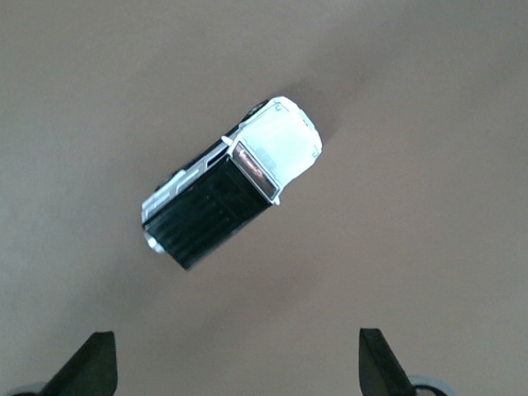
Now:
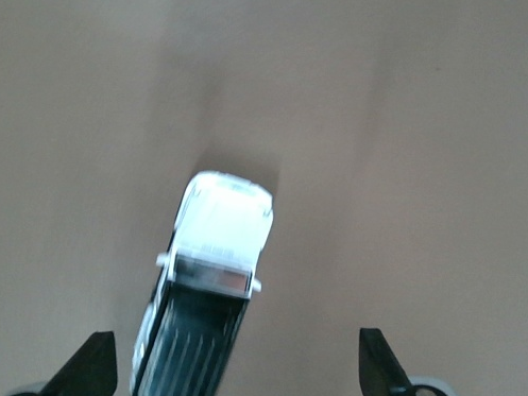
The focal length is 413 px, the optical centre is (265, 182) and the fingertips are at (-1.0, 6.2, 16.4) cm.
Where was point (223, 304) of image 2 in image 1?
[252, 197]
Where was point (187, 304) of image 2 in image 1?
[229, 180]
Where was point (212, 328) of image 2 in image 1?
[233, 208]
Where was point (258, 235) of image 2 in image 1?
[300, 165]
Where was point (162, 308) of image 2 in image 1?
[209, 171]
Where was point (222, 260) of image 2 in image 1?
[265, 167]
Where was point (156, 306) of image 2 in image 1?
[200, 169]
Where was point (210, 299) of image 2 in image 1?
[245, 188]
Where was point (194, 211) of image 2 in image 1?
[268, 120]
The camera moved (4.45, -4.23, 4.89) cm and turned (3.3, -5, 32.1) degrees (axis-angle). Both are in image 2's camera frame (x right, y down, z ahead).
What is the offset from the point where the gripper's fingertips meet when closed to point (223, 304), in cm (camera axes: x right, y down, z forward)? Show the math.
In image 1: (252, 197)
Lens distortion: small
With the camera's turn undone = (252, 197) rotated by (-3.3, 5, -32.1) degrees = (303, 215)
Disparity in y = 215 - 304 = -89 px
Pixels from centre = 215 - 182 = 33 px
Depth = (focal length × move down - pixels from centre × move ahead) / disparity = (413 × (-4.23) - 33 × 4.89) / (-89) = (-1746.99 - 161.37) / (-89) = -1908.36 / (-89) = 21.4 cm
Right of the camera = (x - centre x) × depth / focal length = (223 - 265) × 21.4 / 413 = -2.2 cm
Down from the camera = (y - centre y) × depth / focal length = (304 - 182) × 21.4 / 413 = 6.3 cm
From the fingertips = (right, down, depth) - fingertips = (-2.2, 6.3, 21.4) - (-1.0, 6.2, 16.4) = (-1.2, 0.1, 5.0) cm
Between the fingers? no
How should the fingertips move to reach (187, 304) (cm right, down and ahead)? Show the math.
In image 1: (229, 180)
Lens distortion: small
With the camera's turn undone = (229, 180) rotated by (-3.3, 5, -32.1) degrees = (274, 212)
Disparity in y = 212 - 304 = -92 px
Pixels from centre = 212 - 182 = 30 px
Depth = (focal length × move down - pixels from centre × move ahead) / disparity = (413 × (-4.23) - 30 × 4.89) / (-92) = (-1746.99 - 146.7) / (-92) = -1893.69 / (-92) = 20.6 cm
Right of the camera = (x - centre x) × depth / focal length = (187 - 265) × 20.6 / 413 = -3.9 cm
Down from the camera = (y - centre y) × depth / focal length = (304 - 182) × 20.6 / 413 = 6.1 cm
From the fingertips = (right, down, depth) - fingertips = (-3.9, 6.1, 20.6) - (-1.0, 6.2, 16.4) = (-2.9, -0.1, 4.2) cm
Between the fingers? no
